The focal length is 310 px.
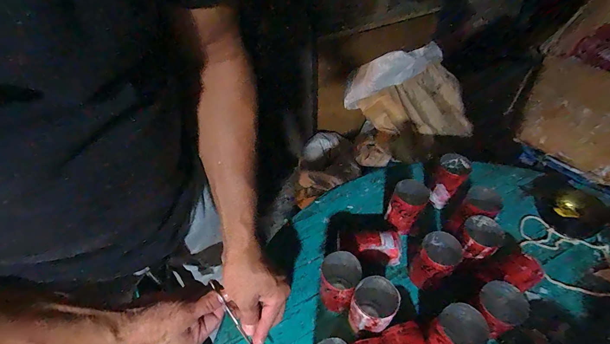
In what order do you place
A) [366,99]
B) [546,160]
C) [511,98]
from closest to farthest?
[546,160]
[511,98]
[366,99]

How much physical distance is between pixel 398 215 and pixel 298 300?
0.674ft

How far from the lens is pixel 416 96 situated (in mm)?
1151

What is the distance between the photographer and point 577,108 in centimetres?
54.7

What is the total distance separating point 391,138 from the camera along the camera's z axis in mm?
1234

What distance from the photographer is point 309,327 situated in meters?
0.446

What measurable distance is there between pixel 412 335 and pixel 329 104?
1.114 meters

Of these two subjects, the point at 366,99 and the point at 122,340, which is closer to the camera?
the point at 122,340

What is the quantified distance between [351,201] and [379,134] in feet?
2.441

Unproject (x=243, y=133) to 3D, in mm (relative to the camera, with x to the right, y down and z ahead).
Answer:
(-76, -48, 383)

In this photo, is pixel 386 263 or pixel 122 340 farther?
pixel 386 263

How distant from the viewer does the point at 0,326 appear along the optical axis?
0.955 ft

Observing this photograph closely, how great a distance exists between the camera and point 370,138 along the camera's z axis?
4.290 ft

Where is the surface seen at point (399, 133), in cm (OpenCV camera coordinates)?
(36.8, -15.1, 120.9)

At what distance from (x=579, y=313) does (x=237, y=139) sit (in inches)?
21.32

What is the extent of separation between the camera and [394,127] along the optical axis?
1.219 meters

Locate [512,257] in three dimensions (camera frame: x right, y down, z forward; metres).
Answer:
(0.299, 0.124, 0.449)

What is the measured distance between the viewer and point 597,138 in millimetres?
550

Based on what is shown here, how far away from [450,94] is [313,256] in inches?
35.95

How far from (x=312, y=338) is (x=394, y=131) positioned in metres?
0.937

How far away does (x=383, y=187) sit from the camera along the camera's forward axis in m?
0.617

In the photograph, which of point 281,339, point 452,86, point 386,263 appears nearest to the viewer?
point 281,339

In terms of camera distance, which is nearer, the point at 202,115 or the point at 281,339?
the point at 202,115
